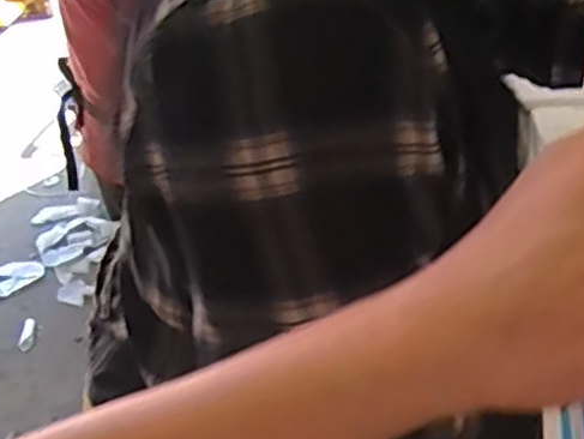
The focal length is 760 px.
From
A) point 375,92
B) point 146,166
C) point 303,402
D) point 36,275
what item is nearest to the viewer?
point 303,402

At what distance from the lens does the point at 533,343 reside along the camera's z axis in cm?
21.0

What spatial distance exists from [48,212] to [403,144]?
2375 mm

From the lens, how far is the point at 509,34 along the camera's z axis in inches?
29.55

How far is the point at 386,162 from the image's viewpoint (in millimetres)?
384

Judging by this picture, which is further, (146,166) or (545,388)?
(146,166)

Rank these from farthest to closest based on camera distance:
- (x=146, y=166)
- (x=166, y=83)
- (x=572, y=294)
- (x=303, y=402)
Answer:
(x=146, y=166) → (x=166, y=83) → (x=303, y=402) → (x=572, y=294)

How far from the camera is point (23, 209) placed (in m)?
2.640

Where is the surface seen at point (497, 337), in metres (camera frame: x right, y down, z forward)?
(0.059, 0.034, 0.215)

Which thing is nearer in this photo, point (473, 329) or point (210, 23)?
point (473, 329)

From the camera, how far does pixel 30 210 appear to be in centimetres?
265.7

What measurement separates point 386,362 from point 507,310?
4.2 centimetres

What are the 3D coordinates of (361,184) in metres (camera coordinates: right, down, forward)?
(0.036, -0.018, 0.387)

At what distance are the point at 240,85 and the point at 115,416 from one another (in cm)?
17.5

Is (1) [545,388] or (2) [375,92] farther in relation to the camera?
(2) [375,92]

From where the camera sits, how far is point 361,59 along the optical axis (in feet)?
1.158

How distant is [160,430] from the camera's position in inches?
10.50

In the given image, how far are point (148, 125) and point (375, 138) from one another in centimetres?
13.9

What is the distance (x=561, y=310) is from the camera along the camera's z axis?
204mm

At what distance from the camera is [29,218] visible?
259.1 cm

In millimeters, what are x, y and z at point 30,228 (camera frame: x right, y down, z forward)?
(-842, 31, 2556)

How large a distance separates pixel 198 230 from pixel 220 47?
0.104m
